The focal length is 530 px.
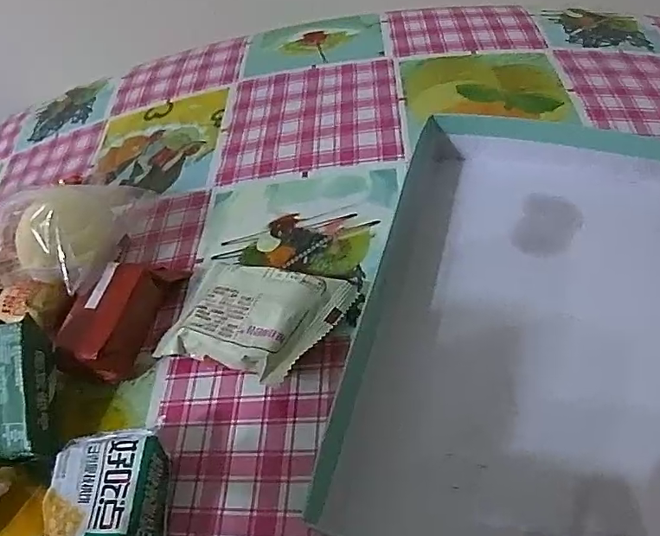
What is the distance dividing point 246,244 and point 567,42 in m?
0.298

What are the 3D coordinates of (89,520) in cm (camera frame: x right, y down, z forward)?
(-9.5, 9.6, 17.5)

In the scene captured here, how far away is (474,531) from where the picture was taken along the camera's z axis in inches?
6.66

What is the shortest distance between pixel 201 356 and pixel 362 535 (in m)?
0.115

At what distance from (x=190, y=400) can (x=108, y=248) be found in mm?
102

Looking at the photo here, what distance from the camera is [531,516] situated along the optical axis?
0.551 feet

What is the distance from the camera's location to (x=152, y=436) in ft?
0.658

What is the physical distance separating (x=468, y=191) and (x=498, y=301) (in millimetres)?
76

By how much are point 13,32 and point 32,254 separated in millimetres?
358

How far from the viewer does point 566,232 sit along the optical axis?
251 mm

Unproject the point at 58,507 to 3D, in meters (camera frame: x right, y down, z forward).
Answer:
(-0.113, 0.094, 0.182)

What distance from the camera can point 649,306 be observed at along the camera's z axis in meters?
0.214

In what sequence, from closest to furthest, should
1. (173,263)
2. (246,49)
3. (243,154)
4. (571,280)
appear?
(571,280) < (173,263) < (243,154) < (246,49)

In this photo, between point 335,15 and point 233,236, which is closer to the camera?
point 233,236

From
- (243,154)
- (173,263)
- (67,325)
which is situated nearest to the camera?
(67,325)

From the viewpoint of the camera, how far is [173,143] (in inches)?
15.10

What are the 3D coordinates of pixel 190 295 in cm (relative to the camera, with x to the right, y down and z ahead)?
(-7.5, 1.4, 28.3)

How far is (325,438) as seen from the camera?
7.65 inches

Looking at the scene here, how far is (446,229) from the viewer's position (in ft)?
0.879

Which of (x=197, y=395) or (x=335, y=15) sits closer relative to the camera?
(x=197, y=395)

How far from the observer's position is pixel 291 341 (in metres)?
0.225

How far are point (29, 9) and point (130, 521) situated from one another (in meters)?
0.511

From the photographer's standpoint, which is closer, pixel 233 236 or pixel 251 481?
pixel 251 481
